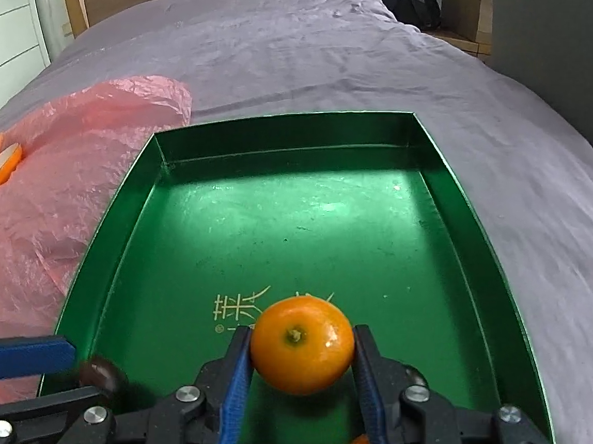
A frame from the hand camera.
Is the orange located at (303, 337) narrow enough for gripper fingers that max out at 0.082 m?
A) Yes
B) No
A
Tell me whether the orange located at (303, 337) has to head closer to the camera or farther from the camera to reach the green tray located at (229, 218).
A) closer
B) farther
B
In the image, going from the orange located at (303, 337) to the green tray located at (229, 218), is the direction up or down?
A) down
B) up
B
